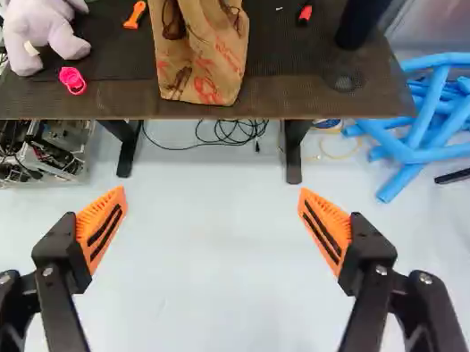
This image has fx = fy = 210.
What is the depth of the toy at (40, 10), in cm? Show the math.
Actual size ≈ 21.7 cm
Edges: (4, 17), (84, 2)
Size in pixels = √((84 − 4)² + (17 − 2)²) = 81 px
Depth = focal length × actual size ÷ size in pixels = 210 × 21.7 ÷ 81 = 56.3 cm
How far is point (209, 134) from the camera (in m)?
1.20
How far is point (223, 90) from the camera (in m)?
0.46
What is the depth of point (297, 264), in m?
0.90
